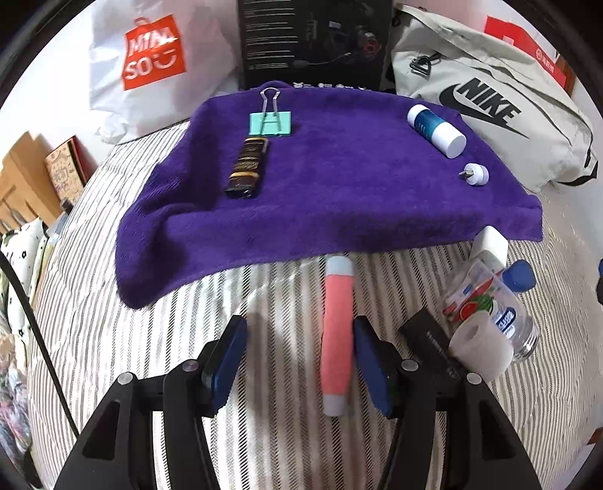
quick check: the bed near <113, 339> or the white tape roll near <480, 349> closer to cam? the white tape roll
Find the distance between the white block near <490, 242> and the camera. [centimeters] 12.3 cm
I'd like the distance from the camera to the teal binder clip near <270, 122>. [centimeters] 20.4 cm
